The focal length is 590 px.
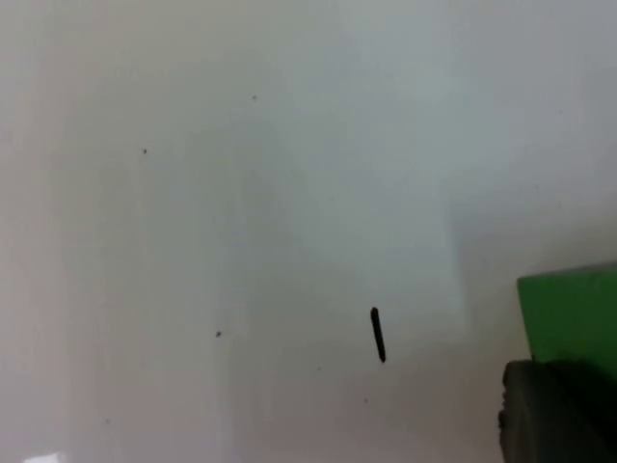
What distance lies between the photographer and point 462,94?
14.9 centimetres

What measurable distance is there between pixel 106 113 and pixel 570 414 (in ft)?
0.379

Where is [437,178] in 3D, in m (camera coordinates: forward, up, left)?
(0.146, 0.016, -0.031)

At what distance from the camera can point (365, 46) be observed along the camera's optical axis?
14.9 cm

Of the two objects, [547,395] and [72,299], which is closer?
[547,395]

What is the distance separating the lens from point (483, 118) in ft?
0.489

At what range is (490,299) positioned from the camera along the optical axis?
0.143m

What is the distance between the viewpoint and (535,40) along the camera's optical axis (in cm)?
15.3

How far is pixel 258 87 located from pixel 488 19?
0.202 feet

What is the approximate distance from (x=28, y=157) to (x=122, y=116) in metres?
0.023

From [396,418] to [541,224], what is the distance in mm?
59

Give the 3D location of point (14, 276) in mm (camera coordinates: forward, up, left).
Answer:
(133, -8, 66)

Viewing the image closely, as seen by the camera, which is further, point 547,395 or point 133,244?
point 133,244

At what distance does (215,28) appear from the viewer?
0.477 ft

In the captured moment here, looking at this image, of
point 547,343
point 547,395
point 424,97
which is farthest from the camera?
point 424,97

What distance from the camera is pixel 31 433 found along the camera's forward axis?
0.129 meters

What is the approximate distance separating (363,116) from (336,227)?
29 millimetres

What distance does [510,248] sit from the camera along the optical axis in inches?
5.71

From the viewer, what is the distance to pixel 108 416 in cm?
13.1

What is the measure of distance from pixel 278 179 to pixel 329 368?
0.046m

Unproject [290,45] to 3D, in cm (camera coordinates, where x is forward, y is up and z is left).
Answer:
(14.7, 4.9, 0.5)

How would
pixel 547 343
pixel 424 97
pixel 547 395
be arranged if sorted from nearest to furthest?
pixel 547 395
pixel 547 343
pixel 424 97
